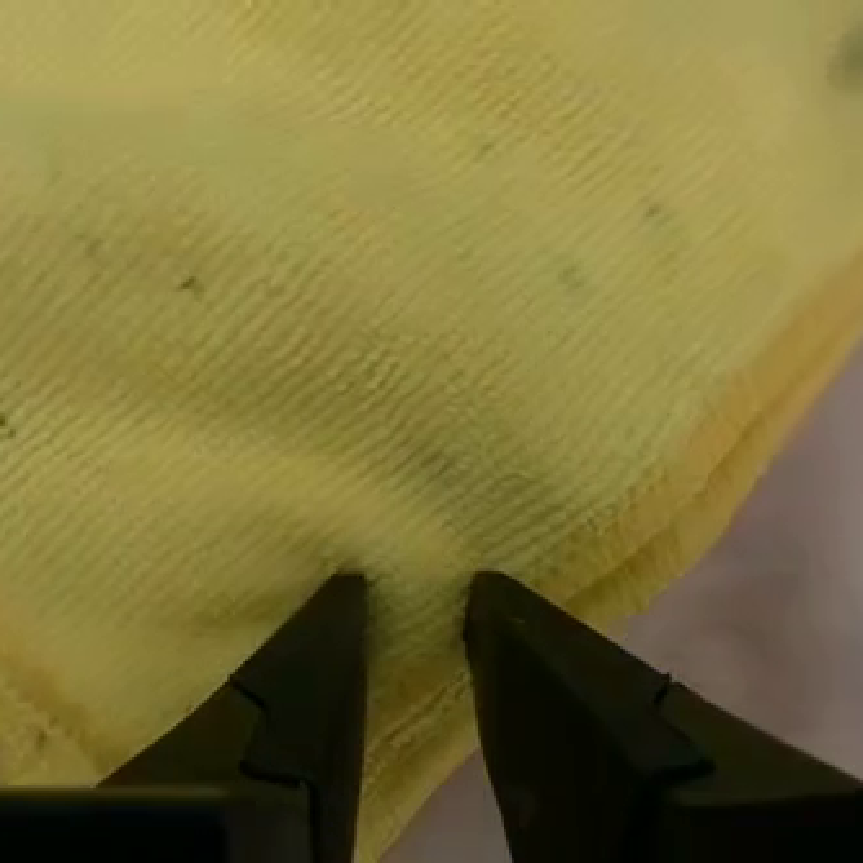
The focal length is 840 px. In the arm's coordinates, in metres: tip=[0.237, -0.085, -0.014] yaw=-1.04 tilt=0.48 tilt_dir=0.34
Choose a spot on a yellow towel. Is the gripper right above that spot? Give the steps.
Yellow towel: at (91, 313)
Going straight down, the gripper lands at: (401, 618)
Gap right in the image: about -0.040 m
Gap up in the image: about 0.037 m
Image right, in the arm's axes = (cos(yaw), sin(yaw)) = (cos(-1.04), sin(-1.04)) = (0.506, -0.862)
Image up, in the arm's axes = (-sin(yaw), cos(yaw)) = (0.862, 0.506)
Move = gap right * image right + gap up * image up = -0.040 * (0.506, -0.862) + 0.037 * (0.862, 0.506) = (0.012, 0.053) m
Goal = tip + move = (0.237, -0.085) + (0.012, 0.053) = (0.249, -0.032) m
Distance to move = sqrt(0.012^2 + 0.053^2) = 0.054 m
Lined up (within 0.02 m)? 0.054 >= 0.02, so no
